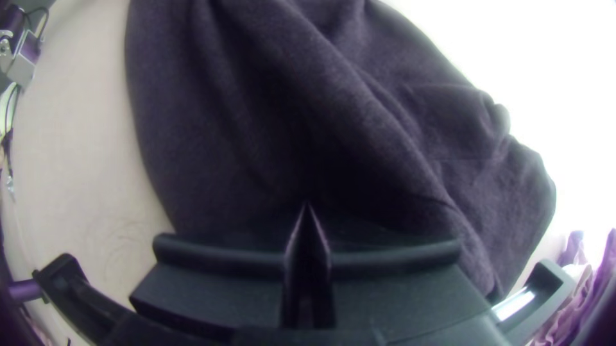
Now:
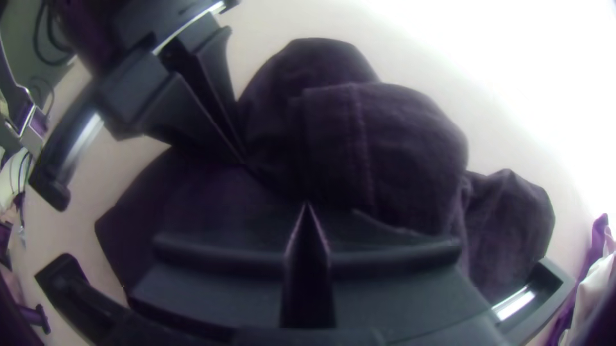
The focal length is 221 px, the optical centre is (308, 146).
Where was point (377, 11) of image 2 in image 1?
out of view
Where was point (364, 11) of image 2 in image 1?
out of view
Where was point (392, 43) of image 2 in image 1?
[461, 8]
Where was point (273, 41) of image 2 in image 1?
out of view
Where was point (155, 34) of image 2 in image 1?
out of view
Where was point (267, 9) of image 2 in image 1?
out of view
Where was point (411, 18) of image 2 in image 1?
out of view
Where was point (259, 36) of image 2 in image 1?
out of view
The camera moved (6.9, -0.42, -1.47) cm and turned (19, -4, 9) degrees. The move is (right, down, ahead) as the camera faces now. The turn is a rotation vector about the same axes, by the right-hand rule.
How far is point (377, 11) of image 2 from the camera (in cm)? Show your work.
In image 1: out of view, so can't triangulate
Estimated depth ≈ 25.9 cm
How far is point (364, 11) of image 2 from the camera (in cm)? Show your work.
In image 1: out of view, so can't triangulate
Estimated depth ≈ 25.6 cm
